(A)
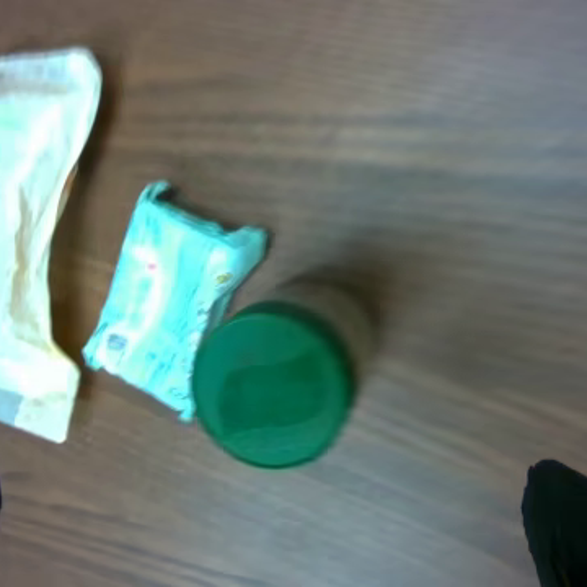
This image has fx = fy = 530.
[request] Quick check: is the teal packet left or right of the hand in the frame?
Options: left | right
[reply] left
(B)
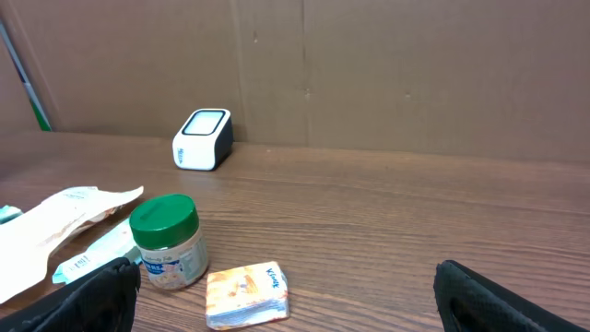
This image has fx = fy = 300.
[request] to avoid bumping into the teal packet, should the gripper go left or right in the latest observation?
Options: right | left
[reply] right
